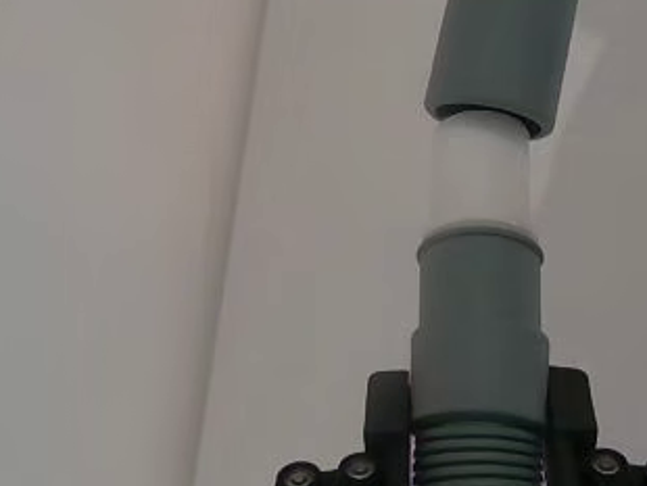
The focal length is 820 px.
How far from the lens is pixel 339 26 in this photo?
0.431 metres

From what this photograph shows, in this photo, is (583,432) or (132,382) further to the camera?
(132,382)

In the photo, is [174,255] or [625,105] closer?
[625,105]

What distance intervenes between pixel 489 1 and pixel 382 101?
0.231 meters

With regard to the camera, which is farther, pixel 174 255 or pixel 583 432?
pixel 174 255

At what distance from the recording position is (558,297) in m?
0.289

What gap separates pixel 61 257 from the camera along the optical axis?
38.9cm

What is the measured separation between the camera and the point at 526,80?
0.155 m

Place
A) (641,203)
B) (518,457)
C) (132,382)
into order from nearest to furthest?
(518,457) < (641,203) < (132,382)

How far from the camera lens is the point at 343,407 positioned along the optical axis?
12.78 inches

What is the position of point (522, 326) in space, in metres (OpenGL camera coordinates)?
(0.037, -0.015, -0.148)

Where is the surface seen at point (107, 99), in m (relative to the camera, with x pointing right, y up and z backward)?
(-0.105, 0.070, -0.432)

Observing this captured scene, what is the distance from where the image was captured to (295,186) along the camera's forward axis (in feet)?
1.303

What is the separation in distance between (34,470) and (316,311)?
0.133 metres

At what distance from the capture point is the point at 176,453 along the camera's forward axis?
373mm

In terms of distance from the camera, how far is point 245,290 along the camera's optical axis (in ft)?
1.266

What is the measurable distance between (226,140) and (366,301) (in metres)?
0.146

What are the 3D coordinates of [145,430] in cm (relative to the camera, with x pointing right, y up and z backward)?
(-8.1, -8.7, -39.0)

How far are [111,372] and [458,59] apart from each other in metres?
0.280

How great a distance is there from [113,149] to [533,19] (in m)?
0.306

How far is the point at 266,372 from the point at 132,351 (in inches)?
3.17

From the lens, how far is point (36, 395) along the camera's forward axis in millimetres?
363

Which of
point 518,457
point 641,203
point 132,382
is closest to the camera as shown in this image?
point 518,457
